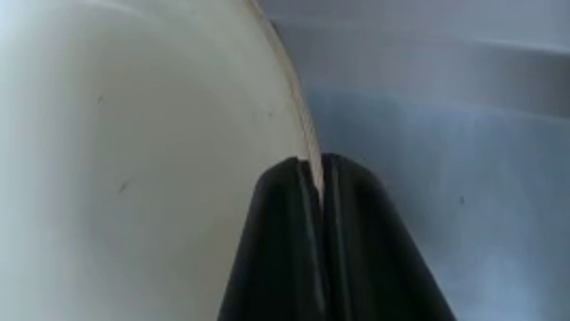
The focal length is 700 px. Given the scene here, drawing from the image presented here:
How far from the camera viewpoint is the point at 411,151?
38.41 inches

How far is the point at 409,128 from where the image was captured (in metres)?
0.978

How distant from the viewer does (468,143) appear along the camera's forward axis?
95.8 centimetres

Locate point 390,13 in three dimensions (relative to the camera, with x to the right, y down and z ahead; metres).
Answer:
(0.086, -0.120, 0.585)

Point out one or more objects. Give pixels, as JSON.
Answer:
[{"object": "plate", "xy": [3, 198]}]

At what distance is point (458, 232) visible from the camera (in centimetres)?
95.6

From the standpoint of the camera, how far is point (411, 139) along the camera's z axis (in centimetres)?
97.6

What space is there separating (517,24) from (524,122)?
40.6cm

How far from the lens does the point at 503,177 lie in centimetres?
94.4

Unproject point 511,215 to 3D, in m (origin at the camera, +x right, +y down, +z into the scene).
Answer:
(0.302, 0.075, 0.938)

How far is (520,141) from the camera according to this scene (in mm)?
942

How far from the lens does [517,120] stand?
0.944 m
